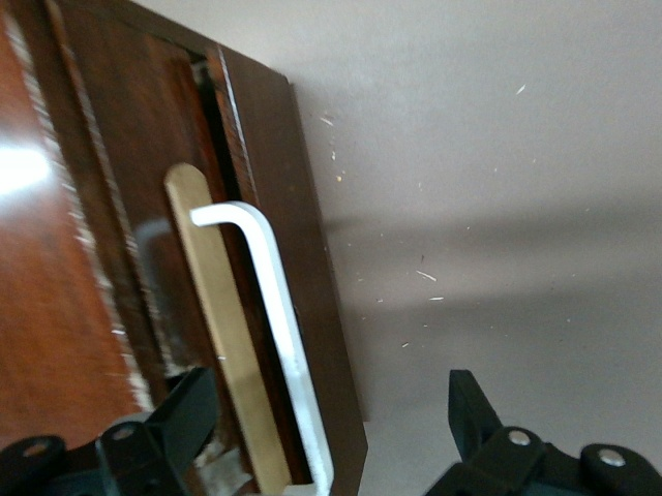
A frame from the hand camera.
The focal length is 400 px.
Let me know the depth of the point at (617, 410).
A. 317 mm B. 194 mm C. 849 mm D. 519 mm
A. 317 mm
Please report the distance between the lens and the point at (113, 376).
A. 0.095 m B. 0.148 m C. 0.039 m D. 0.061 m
B. 0.148 m
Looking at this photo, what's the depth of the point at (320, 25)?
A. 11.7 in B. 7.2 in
A. 11.7 in
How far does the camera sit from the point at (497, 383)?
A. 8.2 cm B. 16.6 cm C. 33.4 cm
C. 33.4 cm
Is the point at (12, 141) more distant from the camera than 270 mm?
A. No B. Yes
A. No
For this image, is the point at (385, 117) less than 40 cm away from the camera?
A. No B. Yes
B. Yes
